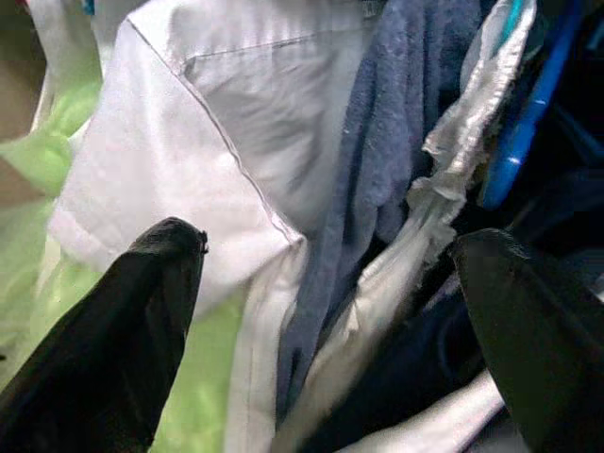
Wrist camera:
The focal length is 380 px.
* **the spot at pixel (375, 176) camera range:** 17.6 cm
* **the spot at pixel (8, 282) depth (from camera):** 37.4 cm
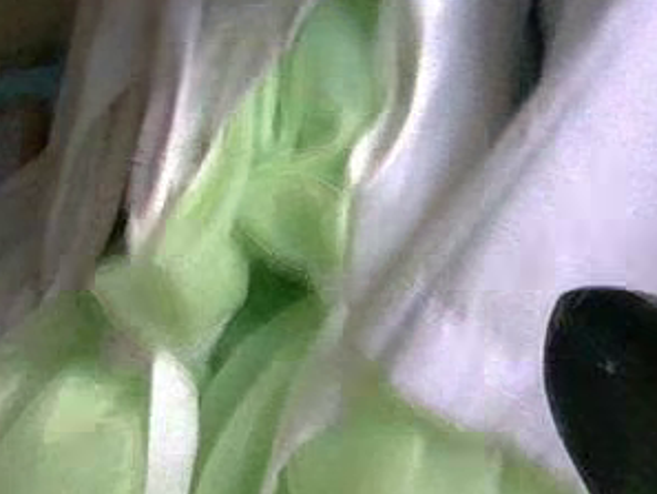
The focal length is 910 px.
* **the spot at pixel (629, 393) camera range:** 9.1 cm
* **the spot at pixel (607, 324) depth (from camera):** 9.8 cm
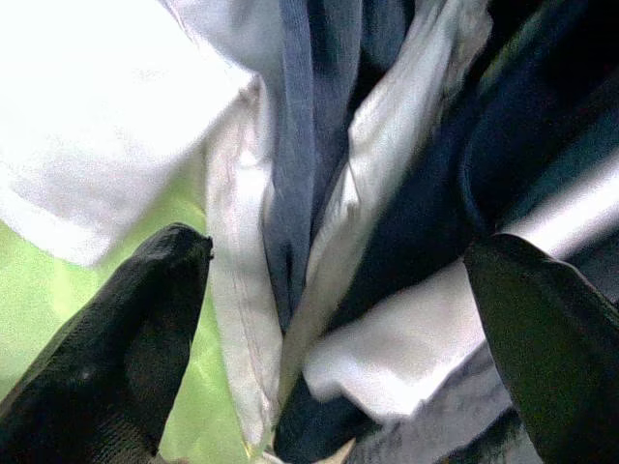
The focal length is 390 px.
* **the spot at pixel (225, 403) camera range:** 35.7 cm
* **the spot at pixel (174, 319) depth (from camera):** 7.8 cm
